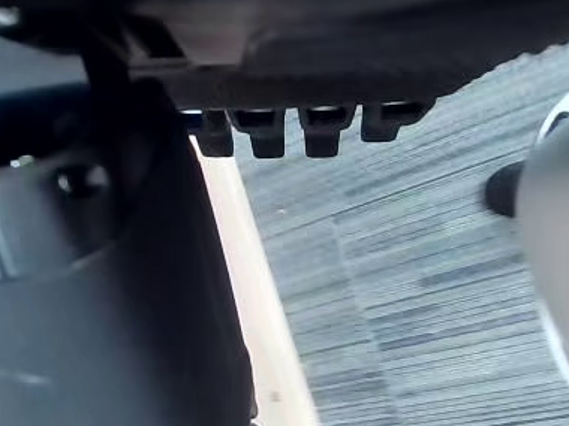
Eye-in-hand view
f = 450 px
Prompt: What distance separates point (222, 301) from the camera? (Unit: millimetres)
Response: about 70 mm

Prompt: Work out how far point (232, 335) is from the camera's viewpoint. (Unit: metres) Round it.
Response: about 0.07 m

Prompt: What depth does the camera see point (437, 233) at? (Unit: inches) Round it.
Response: about 23 in

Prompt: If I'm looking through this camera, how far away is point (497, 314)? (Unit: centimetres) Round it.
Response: about 56 cm

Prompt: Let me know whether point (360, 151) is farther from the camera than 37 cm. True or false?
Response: true

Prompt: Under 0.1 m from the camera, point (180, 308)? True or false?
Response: true

